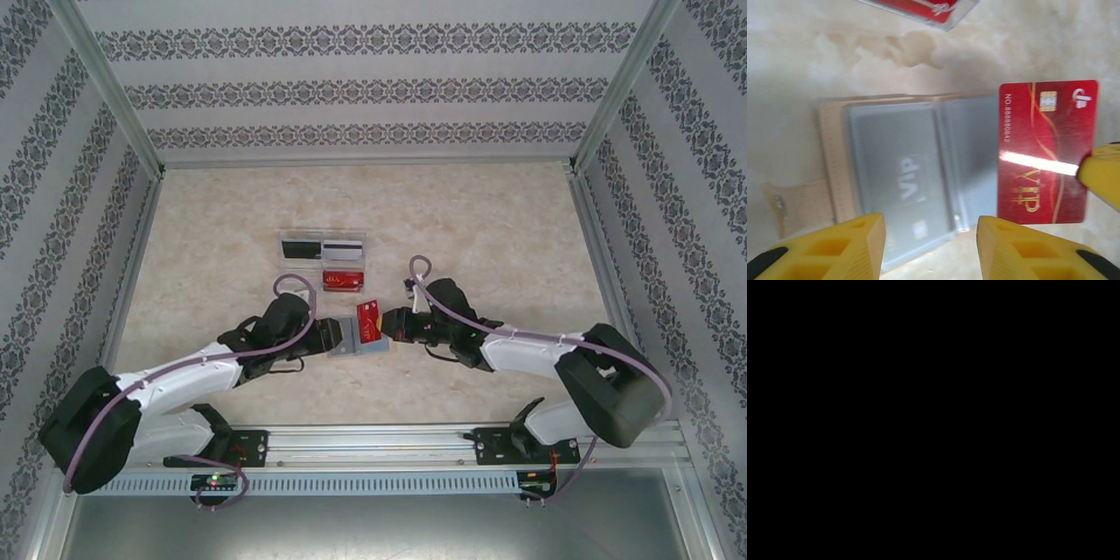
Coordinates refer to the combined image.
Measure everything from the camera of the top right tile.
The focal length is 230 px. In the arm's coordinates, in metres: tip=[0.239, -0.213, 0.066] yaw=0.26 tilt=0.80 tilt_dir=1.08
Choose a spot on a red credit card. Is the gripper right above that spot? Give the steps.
Red credit card: at (1047, 151)
Where the gripper would land: (884, 207)
Gap right in the image ≈ 0.074 m
Gap up in the image ≈ 0.032 m
Image right, in the arm's axes = (cos(yaw), sin(yaw)) = (cos(0.26), sin(0.26)) = (0.966, 0.257)
Image up, in the arm's axes = (-sin(yaw), cos(yaw)) = (-0.257, 0.966)
Move = gap right × image right + gap up × image up = 0.074 × (0.966, 0.257) + 0.032 × (-0.257, 0.966) = (0.063, 0.050) m
New position = tip + move = (0.239, -0.213) + (0.063, 0.050) = (0.302, -0.163) m
Distance to move = √(0.063² + 0.050²) = 0.080 m
Lined up (within 0.02 m)? 0.080 ≥ 0.02, so no
